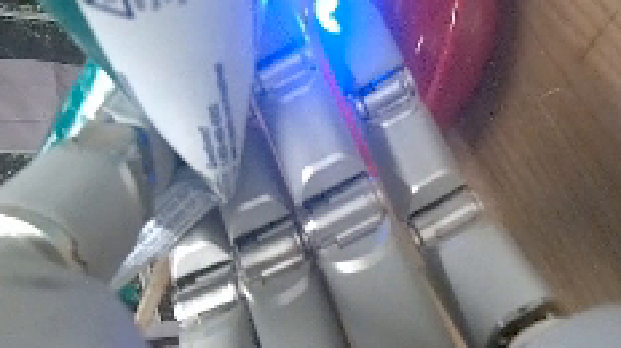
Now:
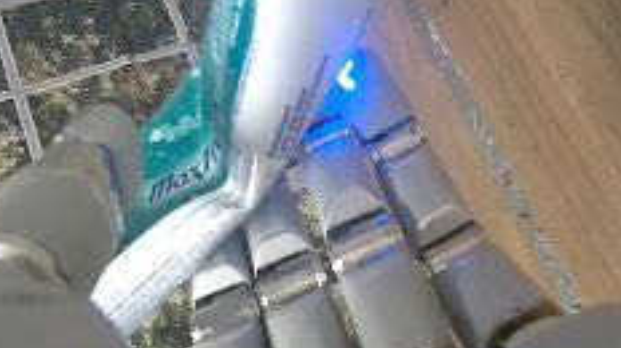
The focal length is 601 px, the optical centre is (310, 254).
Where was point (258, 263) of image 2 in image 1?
moved
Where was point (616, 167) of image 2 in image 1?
out of view
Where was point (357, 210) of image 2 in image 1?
moved
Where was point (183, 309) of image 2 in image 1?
out of view
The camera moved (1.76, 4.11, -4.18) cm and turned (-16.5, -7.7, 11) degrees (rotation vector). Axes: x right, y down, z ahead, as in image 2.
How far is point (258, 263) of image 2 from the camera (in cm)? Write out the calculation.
Match in image 1: it moved, so can't triangulate
Depth by eye ≈ 12.4 cm
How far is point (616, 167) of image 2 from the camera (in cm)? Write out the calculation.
Match in image 1: out of view, so can't triangulate
Depth by eye ≈ 29.1 cm
